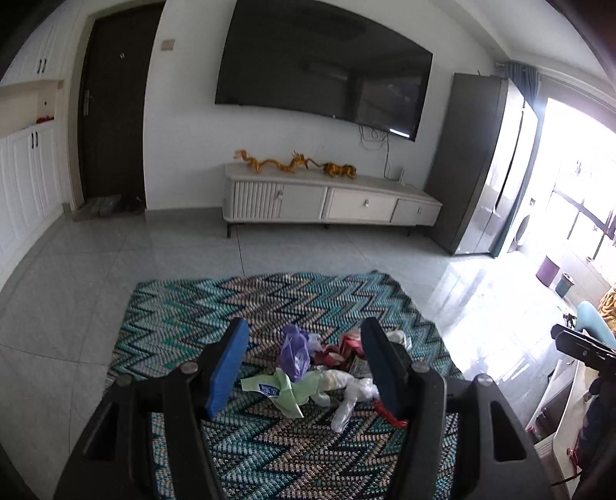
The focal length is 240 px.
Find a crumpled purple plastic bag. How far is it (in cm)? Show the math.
Position in the image: (295, 352)
Edges: (280, 351), (310, 355)
Size in the image = sqrt((310 - 280)**2 + (355 - 351)**2) = 30 px
Actual size ~ 3.7 cm
Distance = focal length * actual size / size in the image = 240 * 3.7 / 30 = 29.6 cm
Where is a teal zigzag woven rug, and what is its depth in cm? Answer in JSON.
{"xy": [184, 308], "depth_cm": 36.9}
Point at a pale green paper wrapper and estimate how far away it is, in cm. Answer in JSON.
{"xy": [287, 388], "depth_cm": 25.8}
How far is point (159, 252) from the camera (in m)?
1.20
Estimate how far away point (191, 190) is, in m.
1.46
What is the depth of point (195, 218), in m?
1.54
